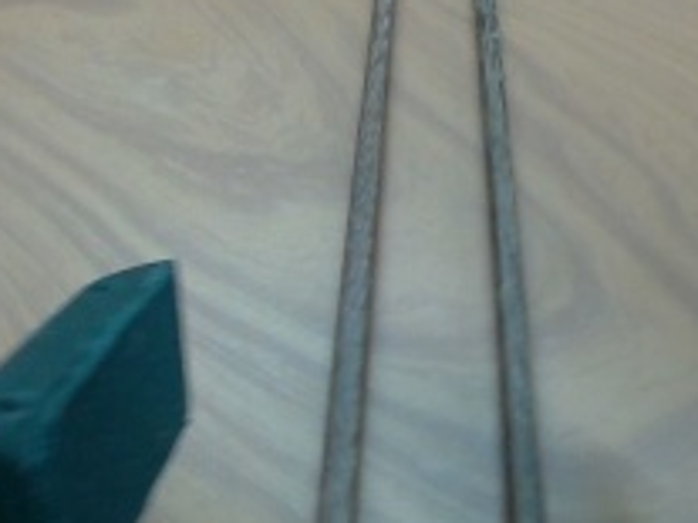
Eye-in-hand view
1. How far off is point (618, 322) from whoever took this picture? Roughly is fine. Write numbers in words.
Fifteen centimetres
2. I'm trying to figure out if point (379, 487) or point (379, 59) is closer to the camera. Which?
Point (379, 487)
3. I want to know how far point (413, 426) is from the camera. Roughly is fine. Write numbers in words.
Fourteen centimetres
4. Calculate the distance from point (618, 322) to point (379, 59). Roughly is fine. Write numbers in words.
Nine centimetres
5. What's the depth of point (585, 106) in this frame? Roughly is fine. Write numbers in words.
Eighteen centimetres
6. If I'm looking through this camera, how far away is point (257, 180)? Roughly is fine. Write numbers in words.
Seventeen centimetres
